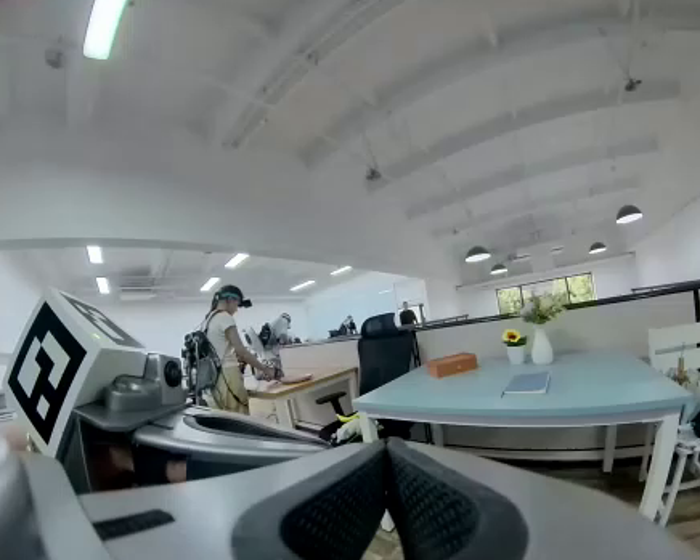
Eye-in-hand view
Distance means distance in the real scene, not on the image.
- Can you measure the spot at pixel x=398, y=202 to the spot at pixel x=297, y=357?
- 12.7ft.
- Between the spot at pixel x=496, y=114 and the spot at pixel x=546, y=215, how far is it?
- 11.9ft.
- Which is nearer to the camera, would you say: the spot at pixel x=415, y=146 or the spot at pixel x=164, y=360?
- The spot at pixel x=164, y=360.
